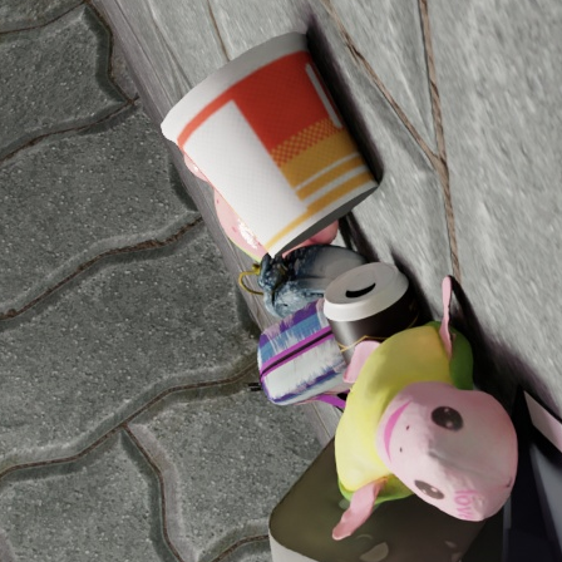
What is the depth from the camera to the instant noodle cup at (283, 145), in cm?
84.2
